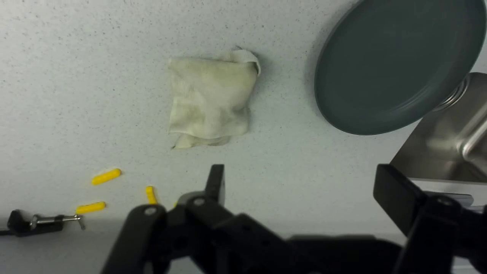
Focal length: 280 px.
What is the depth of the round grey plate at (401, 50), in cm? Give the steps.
True size ~ 24.2 cm
Edge pixels: (317, 67), (471, 67)
Apparent size = 471 - 317 = 154 px
Depth = focal length * true size / apparent size = 280 * 24.2 / 154 = 44.0 cm
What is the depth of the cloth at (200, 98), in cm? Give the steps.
True size ~ 11.7 cm
Edge pixels: (173, 98), (248, 98)
Apparent size = 248 - 173 = 75 px
Depth = focal length * true size / apparent size = 280 * 11.7 / 75 = 43.7 cm
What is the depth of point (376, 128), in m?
0.49
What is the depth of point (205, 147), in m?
0.50
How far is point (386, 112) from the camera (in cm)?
47.9
